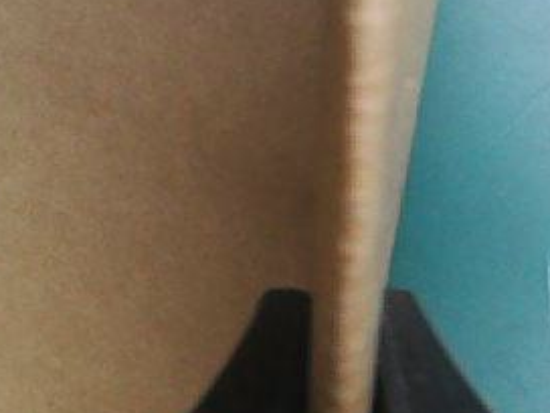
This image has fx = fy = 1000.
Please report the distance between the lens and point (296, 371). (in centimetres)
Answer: 10.0
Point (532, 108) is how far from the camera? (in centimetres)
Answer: 19.5
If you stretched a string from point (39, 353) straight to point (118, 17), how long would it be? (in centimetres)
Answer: 6.5
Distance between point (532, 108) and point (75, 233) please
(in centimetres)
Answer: 9.1
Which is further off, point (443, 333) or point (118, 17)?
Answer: point (443, 333)
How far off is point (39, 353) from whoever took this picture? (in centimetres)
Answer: 19.0
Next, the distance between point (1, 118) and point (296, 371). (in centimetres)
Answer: 9.7
